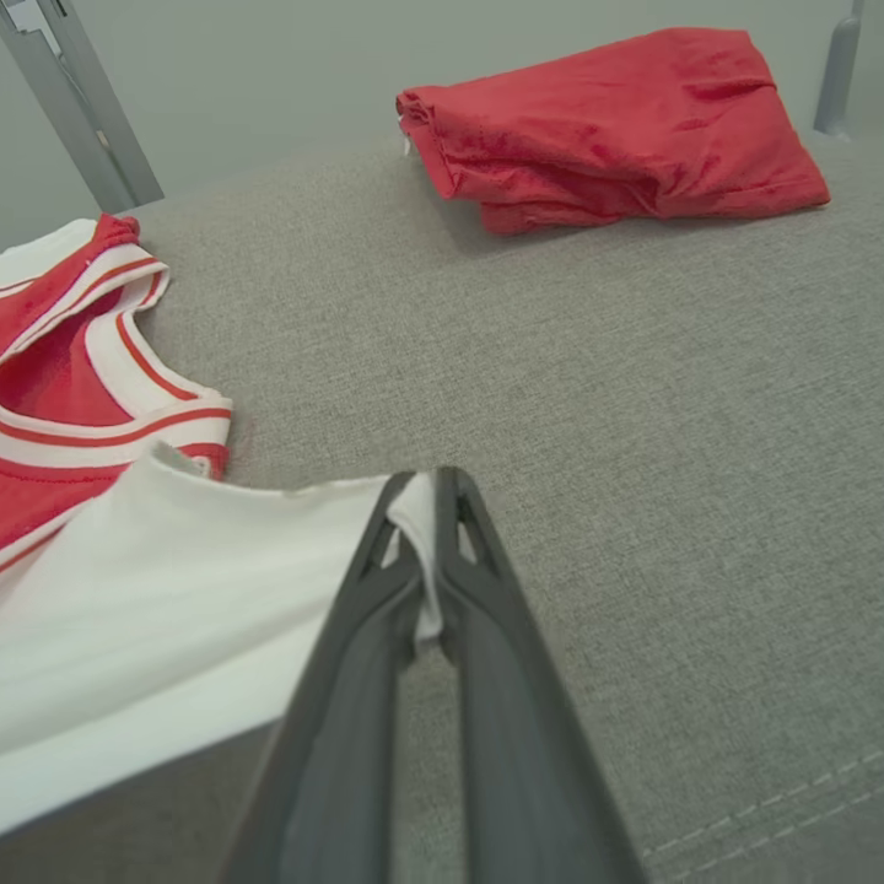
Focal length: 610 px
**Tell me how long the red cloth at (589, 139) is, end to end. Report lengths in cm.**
15.7cm

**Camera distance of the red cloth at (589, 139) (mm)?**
247mm

